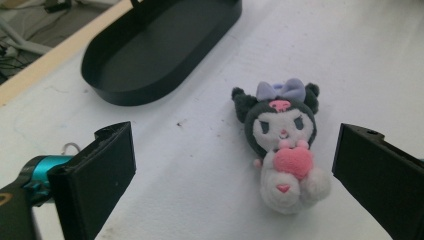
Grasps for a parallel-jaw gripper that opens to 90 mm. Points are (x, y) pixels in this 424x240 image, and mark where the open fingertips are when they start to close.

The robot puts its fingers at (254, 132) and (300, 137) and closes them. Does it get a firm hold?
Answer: No

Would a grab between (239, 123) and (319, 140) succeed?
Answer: Yes

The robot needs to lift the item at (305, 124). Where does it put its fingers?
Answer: [[232, 132], [325, 145]]

